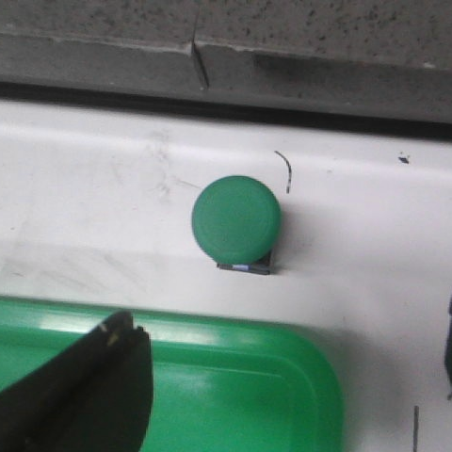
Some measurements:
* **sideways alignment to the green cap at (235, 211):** 25 mm to the left
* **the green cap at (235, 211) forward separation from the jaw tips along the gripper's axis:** 86 mm
